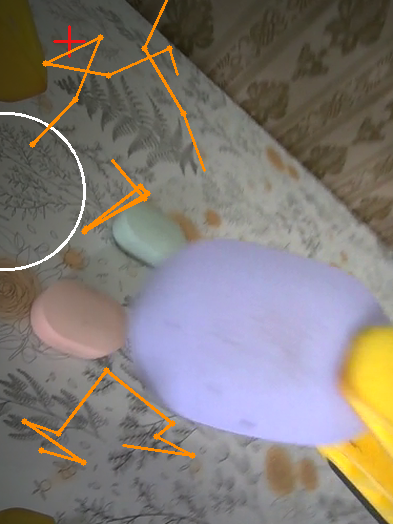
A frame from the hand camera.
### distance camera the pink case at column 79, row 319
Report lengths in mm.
It's 234 mm away.

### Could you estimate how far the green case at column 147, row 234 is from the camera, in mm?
It's roughly 306 mm from the lens.

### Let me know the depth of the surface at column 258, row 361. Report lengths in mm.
The depth is 81 mm.

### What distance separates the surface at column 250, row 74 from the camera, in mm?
554 mm.

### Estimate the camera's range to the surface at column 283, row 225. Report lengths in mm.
The depth is 520 mm.

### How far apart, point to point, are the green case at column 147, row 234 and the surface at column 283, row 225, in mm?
Best guess: 258 mm.

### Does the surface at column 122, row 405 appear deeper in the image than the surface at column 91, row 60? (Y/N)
N

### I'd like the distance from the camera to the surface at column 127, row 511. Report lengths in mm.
230 mm or so.

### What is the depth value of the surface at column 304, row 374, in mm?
Around 82 mm.

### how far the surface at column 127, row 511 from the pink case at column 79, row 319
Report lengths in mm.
About 118 mm apart.

